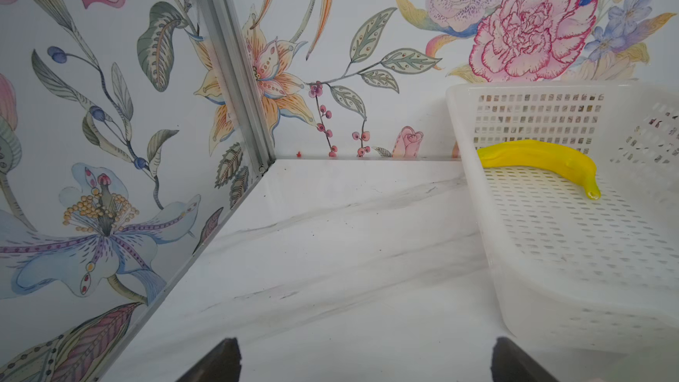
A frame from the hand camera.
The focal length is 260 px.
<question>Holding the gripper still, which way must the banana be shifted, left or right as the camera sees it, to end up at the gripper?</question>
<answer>Left</answer>
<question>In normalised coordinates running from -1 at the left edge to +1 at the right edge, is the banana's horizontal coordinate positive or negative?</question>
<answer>Positive</answer>
